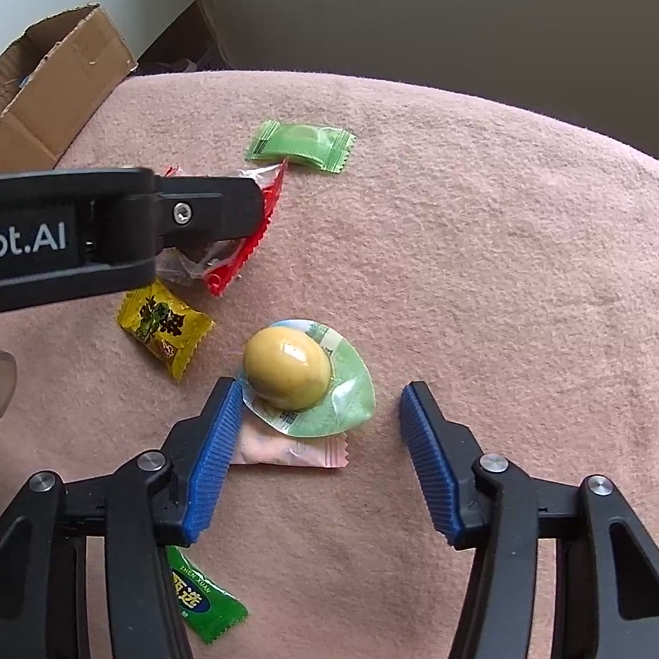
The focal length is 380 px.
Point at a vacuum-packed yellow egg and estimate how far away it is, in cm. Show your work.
Position in the image: (285, 365)
Endpoints: (248, 341), (324, 393)
Size in the image = sqrt((324 - 248)**2 + (393 - 341)**2) = 92 px
Actual size ~ 3.0 cm
Depth = focal length * actual size / size in the image = 380 * 3.0 / 92 = 12.4 cm
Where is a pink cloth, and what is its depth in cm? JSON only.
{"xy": [585, 304], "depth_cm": 12.0}
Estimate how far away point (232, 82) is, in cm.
19.6
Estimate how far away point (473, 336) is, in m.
0.126
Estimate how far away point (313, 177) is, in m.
0.160
